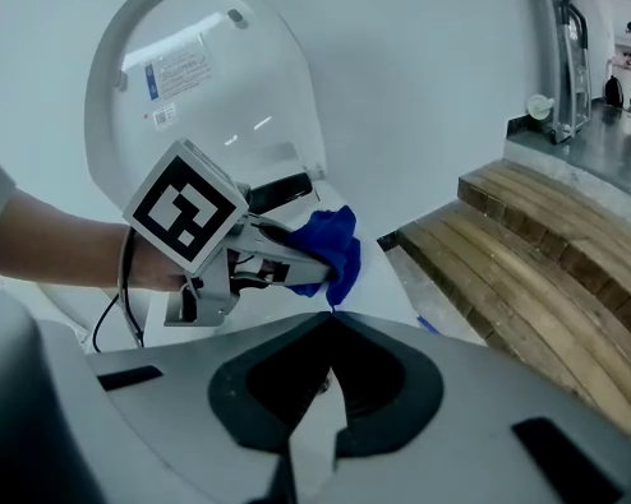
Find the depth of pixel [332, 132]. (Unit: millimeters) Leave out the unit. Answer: 445
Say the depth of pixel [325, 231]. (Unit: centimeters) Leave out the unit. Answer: 19.3
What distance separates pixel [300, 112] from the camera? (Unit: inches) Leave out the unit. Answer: 11.2
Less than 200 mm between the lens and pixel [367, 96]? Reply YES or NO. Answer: NO.
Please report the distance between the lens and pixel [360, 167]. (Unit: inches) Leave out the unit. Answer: 20.9
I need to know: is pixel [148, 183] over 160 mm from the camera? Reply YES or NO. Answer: NO.
